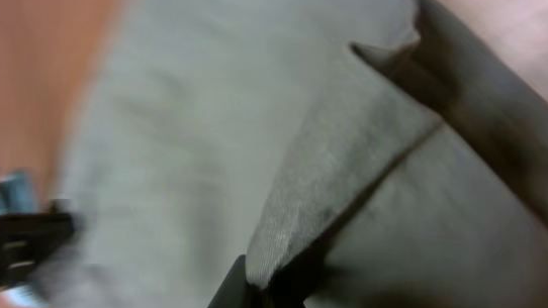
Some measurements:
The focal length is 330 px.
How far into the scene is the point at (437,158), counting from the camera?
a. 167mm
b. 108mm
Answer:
b
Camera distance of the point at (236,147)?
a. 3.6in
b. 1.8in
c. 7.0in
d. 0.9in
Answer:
c
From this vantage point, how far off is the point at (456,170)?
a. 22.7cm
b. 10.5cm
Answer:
b
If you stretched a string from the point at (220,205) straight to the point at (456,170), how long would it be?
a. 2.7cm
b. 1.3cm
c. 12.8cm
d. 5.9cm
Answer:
c
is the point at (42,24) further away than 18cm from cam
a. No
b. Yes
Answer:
b
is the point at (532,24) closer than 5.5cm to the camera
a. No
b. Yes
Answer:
a
